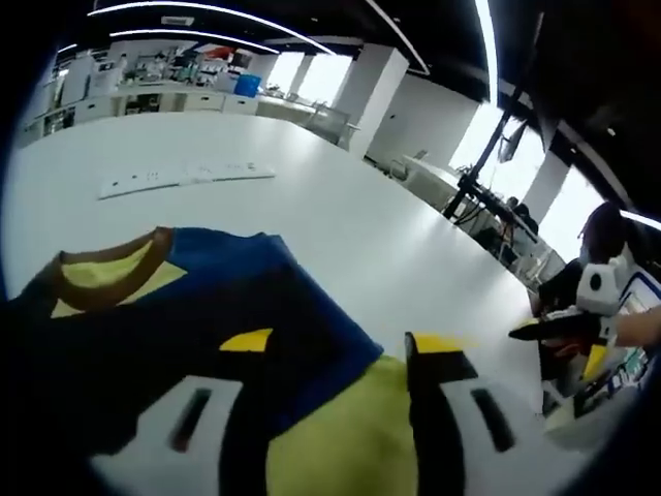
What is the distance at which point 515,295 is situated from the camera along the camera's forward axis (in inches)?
15.16

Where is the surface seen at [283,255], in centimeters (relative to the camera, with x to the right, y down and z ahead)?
(-5.1, 1.3, 19.6)

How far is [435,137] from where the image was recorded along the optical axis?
4141 millimetres

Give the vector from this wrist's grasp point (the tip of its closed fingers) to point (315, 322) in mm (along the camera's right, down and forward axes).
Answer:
(-15, 9, 27)

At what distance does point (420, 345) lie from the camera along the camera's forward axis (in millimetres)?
98

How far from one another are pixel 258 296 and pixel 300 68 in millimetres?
7136

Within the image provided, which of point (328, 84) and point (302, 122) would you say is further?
point (328, 84)

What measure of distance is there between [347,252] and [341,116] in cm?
279.2

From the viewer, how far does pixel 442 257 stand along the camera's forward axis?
0.36 m

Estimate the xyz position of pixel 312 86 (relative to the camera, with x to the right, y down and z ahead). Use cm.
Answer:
(-73.1, -427.6, 484.9)

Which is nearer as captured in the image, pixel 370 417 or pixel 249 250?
pixel 370 417

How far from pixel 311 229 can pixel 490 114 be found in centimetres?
524.0

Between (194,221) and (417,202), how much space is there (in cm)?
55.7

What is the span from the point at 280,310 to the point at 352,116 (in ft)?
14.68

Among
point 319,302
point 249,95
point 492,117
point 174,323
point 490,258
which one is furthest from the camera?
point 492,117

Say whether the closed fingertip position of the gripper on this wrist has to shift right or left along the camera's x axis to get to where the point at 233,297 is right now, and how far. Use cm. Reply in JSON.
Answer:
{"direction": "left", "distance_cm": 7.5}

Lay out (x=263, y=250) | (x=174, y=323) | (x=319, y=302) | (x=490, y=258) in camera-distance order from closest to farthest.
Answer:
(x=174, y=323) < (x=319, y=302) < (x=263, y=250) < (x=490, y=258)

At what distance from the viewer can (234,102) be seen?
167.4 cm

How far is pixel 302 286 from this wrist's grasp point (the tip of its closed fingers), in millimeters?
58

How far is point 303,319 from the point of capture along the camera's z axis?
0.15 metres

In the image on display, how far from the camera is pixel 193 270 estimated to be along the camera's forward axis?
0.14 meters

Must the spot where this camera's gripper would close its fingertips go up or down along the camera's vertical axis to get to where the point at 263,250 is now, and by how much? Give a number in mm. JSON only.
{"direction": "up", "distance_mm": 42}

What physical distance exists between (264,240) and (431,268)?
9.51 inches

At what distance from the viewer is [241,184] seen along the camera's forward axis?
287mm

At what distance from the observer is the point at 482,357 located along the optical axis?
7.56 inches

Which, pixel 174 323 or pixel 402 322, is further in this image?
pixel 402 322

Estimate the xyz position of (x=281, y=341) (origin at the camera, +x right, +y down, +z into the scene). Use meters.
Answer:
(-0.039, 0.067, 0.132)
